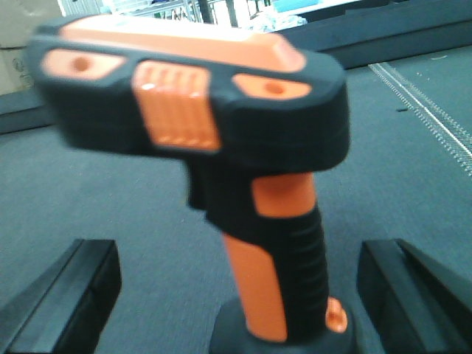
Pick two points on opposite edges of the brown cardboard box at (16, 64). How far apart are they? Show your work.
Physical span ≈ 9.0 cm
Endpoints: (16, 49), (16, 91)
Apparent span = 91 − 49 = 42 px
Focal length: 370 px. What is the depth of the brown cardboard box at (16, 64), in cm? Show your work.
Depth = focal length × physical span ÷ apparent span = 370 × 9.0 ÷ 42 = 79.3 cm
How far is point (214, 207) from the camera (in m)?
0.142
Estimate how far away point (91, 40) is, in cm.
11.1
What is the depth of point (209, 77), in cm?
10.8
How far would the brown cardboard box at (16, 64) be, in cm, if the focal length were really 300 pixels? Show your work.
Depth = focal length × physical span ÷ apparent span = 300 × 9.0 ÷ 42 = 64.3 cm
